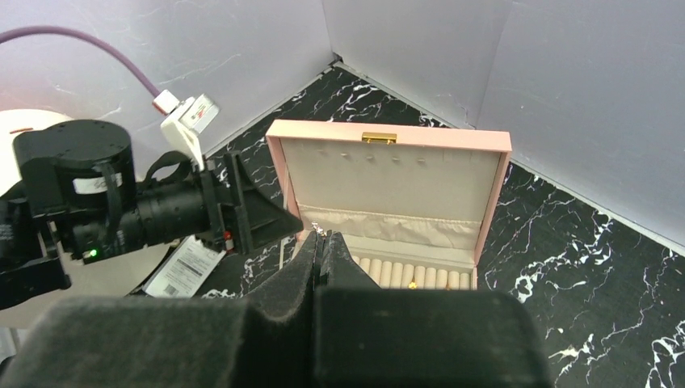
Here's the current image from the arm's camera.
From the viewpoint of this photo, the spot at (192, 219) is 322 millimetres away.
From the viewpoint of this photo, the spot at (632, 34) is 377 millimetres away.
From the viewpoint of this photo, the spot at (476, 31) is 510 millimetres away.
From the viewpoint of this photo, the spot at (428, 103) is 674 millimetres away.
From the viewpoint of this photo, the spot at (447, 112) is 654 millimetres away.
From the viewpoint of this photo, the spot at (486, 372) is 29 millimetres away.
